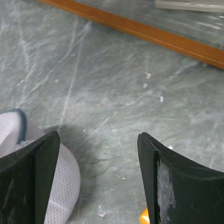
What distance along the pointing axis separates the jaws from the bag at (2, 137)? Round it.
0.06 m

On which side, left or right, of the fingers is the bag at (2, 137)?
left

